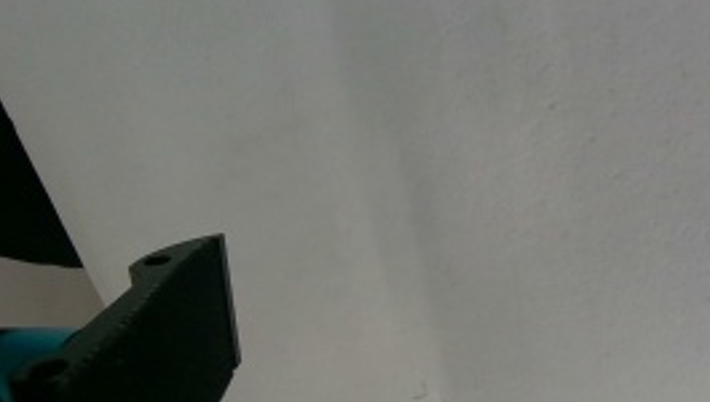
Looking at this photo, what's the depth of the spot at pixel x=247, y=154?
0.198 m
Depth estimate for the spot at pixel x=258, y=272, please.
0.211 m
what is distance of the spot at pixel x=531, y=28 to the camera
0.177 m
